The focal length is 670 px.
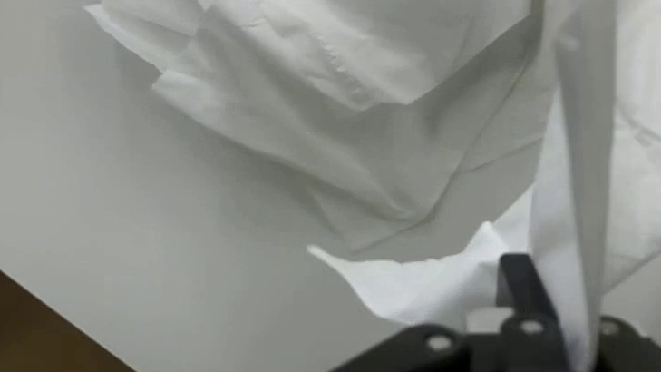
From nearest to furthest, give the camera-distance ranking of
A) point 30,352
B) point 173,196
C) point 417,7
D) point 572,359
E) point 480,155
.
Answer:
point 572,359 < point 417,7 < point 480,155 < point 173,196 < point 30,352

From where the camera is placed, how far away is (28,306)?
1309mm

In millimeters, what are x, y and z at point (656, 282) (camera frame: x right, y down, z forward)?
(244, 72, 470)

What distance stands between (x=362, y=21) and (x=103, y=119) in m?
0.24

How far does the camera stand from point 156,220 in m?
0.59

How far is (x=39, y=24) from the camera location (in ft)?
1.87

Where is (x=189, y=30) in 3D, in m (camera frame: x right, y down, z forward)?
(-0.101, -0.113, 0.513)

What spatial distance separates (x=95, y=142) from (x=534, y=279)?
506 millimetres

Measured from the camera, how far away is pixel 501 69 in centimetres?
46.0

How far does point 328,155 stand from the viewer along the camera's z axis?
48.9cm

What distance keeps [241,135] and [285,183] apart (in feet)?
0.24

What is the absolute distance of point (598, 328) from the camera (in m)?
0.12

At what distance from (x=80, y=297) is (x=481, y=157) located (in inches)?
15.66

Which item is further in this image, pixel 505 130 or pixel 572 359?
pixel 505 130

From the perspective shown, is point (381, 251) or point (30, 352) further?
point (30, 352)

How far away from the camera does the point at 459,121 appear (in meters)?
0.48

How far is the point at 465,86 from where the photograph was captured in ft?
1.55

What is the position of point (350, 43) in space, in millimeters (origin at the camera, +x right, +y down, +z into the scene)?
(15, -96, 459)

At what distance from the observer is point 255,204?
0.56 metres

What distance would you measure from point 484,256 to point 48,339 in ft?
3.90

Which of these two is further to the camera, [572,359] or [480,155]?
[480,155]

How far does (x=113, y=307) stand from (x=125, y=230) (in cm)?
8.2

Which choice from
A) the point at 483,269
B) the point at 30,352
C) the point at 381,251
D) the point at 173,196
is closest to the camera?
the point at 483,269
